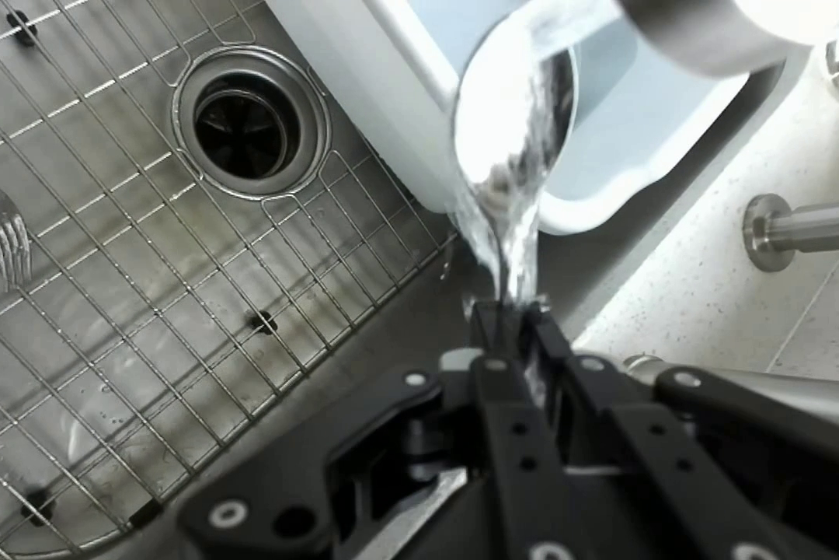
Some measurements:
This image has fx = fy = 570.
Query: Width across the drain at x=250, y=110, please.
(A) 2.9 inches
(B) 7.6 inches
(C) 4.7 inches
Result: C
